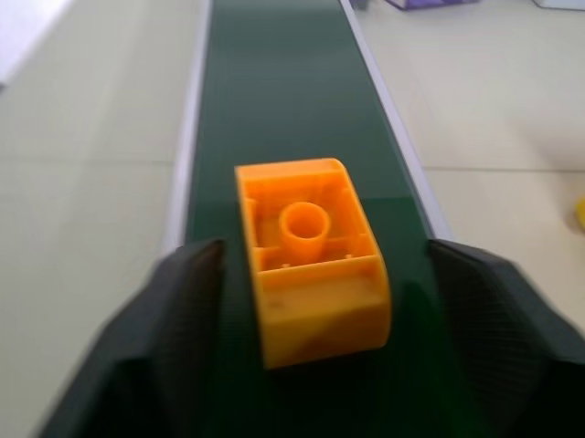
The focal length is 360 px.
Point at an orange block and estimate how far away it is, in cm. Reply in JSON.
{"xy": [317, 269], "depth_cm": 9.1}
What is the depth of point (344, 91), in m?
0.161
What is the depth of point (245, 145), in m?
0.134
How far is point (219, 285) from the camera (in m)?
0.098
